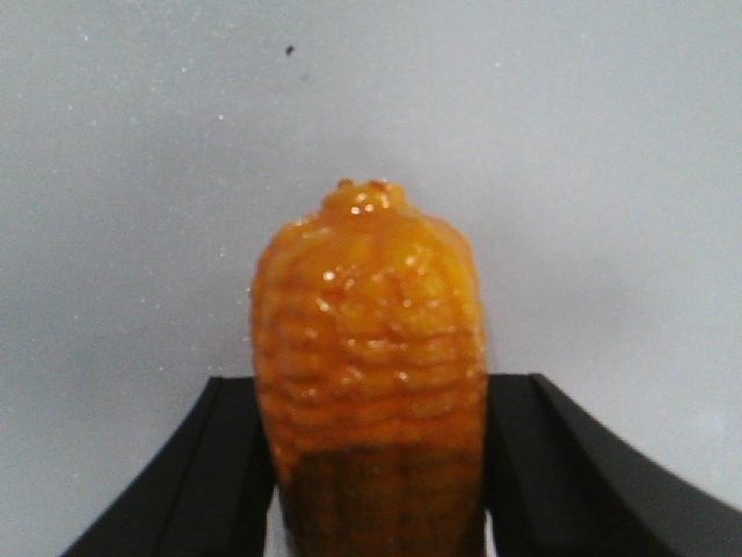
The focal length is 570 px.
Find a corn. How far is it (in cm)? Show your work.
Pixel: (369, 322)
Edge pixels: (255, 368), (485, 368)
Apparent size = 485 - 255 = 230 px
Actual size: about 3.9 cm
Distance = focal length * actual size / apparent size = 570 * 3.9 / 230 = 9.7 cm
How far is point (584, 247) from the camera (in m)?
0.136
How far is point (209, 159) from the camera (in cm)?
13.3
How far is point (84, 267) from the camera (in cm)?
13.5
